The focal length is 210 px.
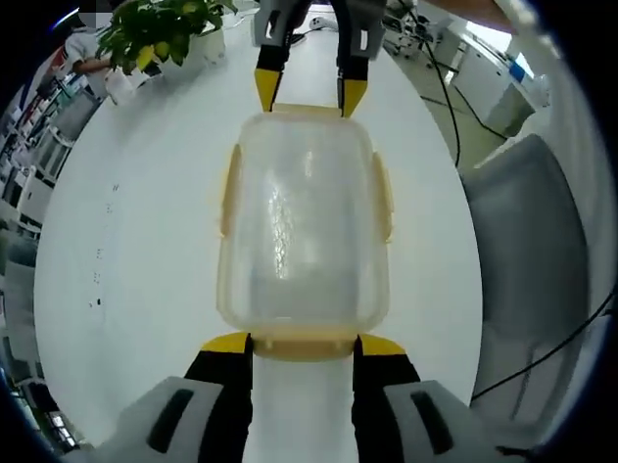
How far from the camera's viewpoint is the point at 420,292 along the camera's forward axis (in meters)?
0.209

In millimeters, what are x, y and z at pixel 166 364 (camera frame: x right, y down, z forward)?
(-180, 167, 174)

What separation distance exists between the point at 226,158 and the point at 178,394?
0.285 metres

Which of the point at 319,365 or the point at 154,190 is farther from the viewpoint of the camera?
the point at 154,190

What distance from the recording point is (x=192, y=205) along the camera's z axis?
24.3 centimetres

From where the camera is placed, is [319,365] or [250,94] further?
[250,94]

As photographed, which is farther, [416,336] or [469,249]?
[469,249]

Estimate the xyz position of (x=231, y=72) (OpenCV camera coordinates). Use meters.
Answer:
(-0.178, -0.377, 0.357)

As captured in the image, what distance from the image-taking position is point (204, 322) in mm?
196

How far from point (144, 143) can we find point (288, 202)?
37.2cm

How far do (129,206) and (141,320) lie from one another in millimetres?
186

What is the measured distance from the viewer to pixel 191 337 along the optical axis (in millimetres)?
189

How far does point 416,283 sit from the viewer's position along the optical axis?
0.696 ft

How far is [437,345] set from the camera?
0.187 m

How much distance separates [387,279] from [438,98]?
232.9 cm

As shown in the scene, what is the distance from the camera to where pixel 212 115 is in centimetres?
30.1

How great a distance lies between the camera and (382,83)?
0.337 metres
